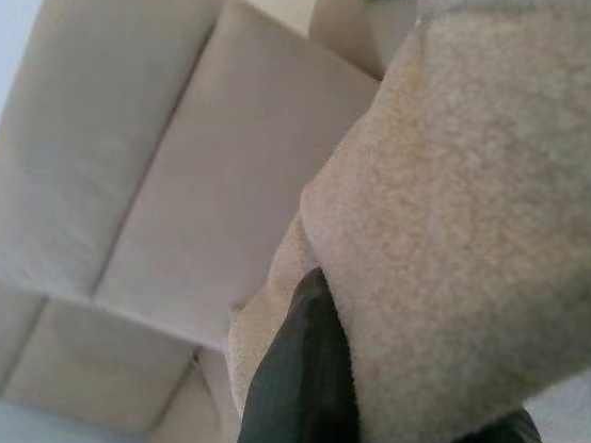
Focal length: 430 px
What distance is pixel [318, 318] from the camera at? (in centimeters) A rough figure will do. 6 centimeters
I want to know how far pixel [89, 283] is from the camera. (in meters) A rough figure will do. 0.76 meters
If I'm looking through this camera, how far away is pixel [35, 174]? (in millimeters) 675 millimeters
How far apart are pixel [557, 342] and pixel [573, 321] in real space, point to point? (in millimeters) 4 millimeters
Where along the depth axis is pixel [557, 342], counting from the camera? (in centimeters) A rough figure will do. 7 centimeters
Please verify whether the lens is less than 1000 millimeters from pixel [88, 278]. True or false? true
